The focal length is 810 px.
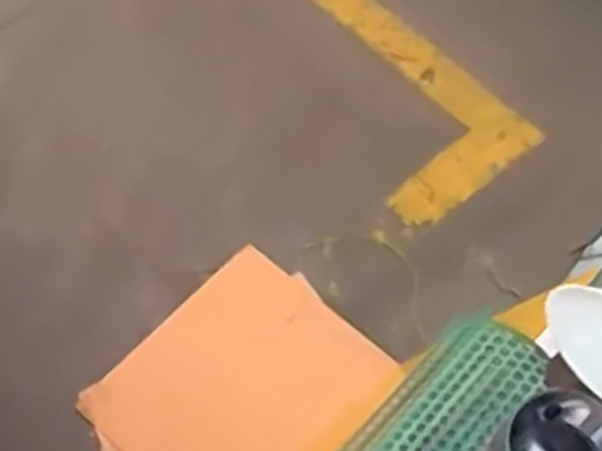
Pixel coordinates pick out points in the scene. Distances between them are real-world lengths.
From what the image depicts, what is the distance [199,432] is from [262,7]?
1109 mm

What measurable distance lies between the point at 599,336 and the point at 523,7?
164.5 cm

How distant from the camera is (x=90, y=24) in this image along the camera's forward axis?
2001 millimetres

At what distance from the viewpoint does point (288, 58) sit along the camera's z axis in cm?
203.5

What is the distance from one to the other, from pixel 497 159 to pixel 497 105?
0.140m

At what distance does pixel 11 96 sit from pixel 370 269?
917 millimetres

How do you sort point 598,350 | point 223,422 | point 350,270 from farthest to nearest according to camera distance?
point 350,270 → point 223,422 → point 598,350

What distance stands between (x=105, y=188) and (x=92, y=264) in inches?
7.76

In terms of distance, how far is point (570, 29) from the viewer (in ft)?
6.568

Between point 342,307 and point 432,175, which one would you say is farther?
point 432,175

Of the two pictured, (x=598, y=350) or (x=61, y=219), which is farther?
(x=61, y=219)

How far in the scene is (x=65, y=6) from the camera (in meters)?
2.001

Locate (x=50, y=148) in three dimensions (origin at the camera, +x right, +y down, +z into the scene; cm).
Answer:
(-56.9, -17.3, 181.8)

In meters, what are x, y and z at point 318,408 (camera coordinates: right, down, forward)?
(0.030, 0.327, 1.438)

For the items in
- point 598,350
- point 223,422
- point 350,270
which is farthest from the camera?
point 350,270

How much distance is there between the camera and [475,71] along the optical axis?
198.1 centimetres

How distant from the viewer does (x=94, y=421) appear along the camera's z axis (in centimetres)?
144.8

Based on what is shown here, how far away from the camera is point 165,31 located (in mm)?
2045

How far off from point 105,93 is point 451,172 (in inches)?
32.36

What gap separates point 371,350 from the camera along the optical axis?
1460mm

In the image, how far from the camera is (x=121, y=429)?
1439 mm

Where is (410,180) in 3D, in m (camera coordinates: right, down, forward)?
(0.226, -0.091, 1.764)
